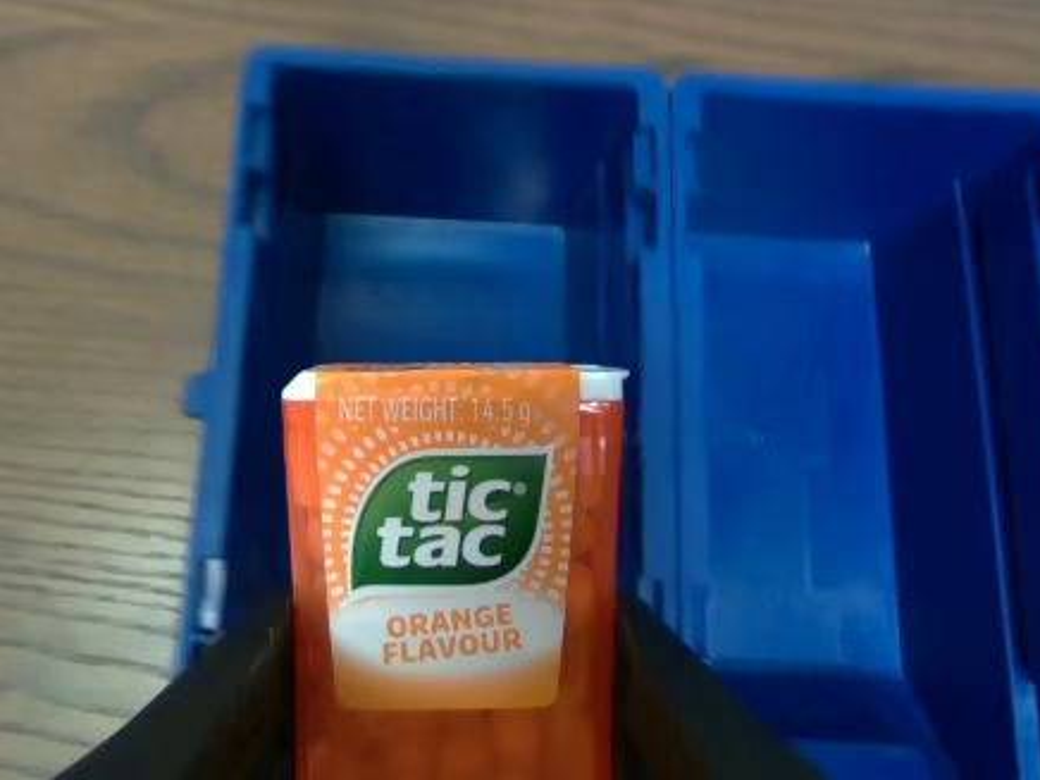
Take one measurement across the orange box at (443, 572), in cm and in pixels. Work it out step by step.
Real size: about 3.5 cm
Endpoints: (294, 572), (614, 572)
Size in the image = 614 - 294 = 320 px
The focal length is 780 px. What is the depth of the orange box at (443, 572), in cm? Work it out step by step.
Distance = focal length * real size / size in the image = 780 * 3.5 / 320 = 8.5 cm
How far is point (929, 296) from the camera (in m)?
0.222
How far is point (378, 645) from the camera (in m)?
0.084
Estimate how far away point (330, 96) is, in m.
0.186
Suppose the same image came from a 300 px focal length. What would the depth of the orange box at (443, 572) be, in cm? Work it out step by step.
Distance = focal length * real size / size in the image = 300 * 3.5 / 320 = 3.3 cm
